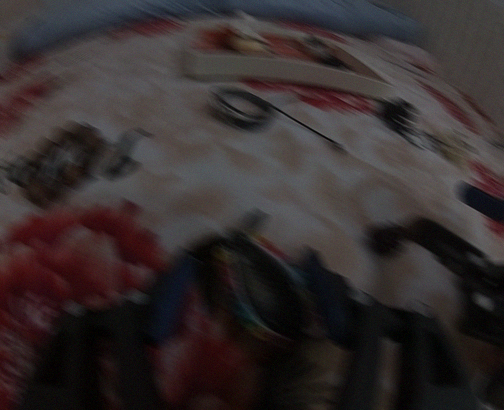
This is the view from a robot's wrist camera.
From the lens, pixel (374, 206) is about 16.2 cm away.
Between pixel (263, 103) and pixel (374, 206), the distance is 15.4 cm.
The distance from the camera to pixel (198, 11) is 57.9 cm.
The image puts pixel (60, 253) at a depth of 10.1 cm.
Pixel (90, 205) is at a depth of 13.0 cm.
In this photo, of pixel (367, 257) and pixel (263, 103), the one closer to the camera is pixel (367, 257).
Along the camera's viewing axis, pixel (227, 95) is 23.4 cm out.
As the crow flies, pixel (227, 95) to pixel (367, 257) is 21.5 cm.
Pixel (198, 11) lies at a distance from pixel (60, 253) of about 88.5 cm.
